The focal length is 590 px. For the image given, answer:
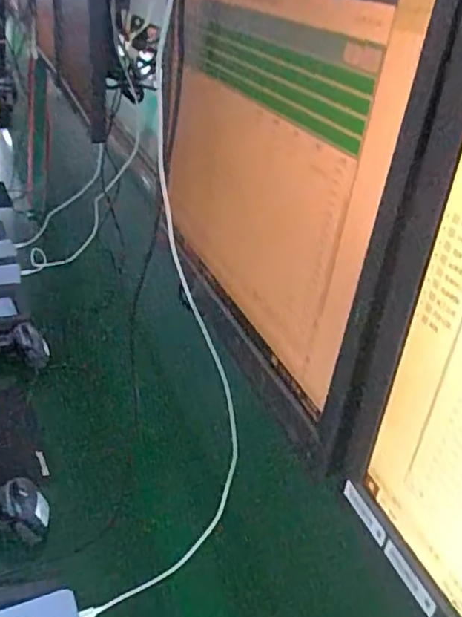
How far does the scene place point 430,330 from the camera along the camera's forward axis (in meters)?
0.276

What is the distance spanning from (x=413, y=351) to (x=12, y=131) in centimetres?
202.7

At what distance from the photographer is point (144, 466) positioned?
87.1 centimetres

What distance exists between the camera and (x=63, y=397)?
944 millimetres

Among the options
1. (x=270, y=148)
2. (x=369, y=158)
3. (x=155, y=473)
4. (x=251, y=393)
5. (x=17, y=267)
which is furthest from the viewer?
(x=17, y=267)

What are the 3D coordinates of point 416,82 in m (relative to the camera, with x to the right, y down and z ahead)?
(0.079, -0.097, 0.266)

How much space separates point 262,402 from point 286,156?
0.979 ft

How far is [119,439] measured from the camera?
902 mm

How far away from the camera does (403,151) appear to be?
28.0 cm

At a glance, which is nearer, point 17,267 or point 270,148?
point 270,148

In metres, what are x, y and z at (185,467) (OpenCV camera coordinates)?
(-0.067, 0.233, 0.848)

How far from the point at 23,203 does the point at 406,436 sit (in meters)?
1.541

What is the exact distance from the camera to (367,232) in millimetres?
312

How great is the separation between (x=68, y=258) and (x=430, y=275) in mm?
917

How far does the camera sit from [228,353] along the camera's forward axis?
1.947 ft

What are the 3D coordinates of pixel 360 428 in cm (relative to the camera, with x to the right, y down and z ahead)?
(7.3, 6.8, 33.7)

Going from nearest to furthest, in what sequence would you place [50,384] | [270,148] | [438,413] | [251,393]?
[438,413] < [270,148] < [251,393] < [50,384]

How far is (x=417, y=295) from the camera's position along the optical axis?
28.0cm

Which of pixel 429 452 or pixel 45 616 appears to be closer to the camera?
pixel 429 452

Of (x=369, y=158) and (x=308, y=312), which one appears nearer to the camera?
(x=369, y=158)

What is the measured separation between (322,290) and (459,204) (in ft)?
0.395

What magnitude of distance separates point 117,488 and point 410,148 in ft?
2.278

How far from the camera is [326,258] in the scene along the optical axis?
0.355 meters
